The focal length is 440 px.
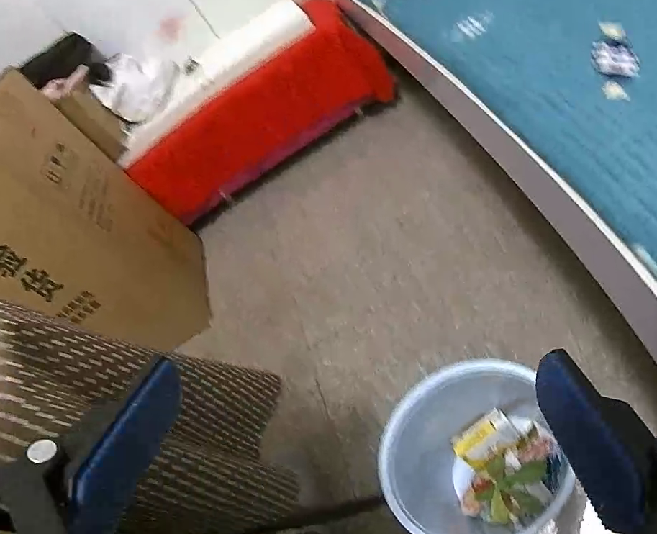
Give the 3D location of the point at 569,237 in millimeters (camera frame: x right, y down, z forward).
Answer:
(308, -33, 508)

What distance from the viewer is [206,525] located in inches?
11.75

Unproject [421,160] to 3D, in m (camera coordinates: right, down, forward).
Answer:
(0.242, -0.277, 1.122)

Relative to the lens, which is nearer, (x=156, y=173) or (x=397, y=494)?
(x=397, y=494)

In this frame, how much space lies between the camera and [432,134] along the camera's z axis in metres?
1.151

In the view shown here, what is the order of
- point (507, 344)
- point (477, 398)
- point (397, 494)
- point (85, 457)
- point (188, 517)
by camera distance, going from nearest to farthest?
point (85, 457) → point (188, 517) → point (397, 494) → point (477, 398) → point (507, 344)

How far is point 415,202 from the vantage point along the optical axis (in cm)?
106.7

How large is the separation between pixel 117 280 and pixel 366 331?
0.621m

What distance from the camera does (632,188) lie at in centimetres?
36.3

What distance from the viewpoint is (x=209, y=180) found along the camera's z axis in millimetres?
1293

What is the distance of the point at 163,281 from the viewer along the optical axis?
1.094m

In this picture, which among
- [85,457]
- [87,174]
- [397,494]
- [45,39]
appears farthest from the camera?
[45,39]

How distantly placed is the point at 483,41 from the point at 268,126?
0.755m

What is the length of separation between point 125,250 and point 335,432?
641mm

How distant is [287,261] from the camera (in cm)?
118.4

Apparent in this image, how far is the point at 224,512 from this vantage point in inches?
12.37

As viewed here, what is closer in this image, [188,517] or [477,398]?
[188,517]

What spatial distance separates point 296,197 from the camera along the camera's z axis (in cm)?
129.5

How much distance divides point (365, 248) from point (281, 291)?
0.247 m

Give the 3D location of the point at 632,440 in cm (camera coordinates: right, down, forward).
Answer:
(5.8, 3.5, 6.6)

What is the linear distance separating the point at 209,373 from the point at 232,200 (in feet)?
3.590

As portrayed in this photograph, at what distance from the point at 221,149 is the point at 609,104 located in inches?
41.09

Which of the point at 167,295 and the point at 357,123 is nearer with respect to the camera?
the point at 167,295
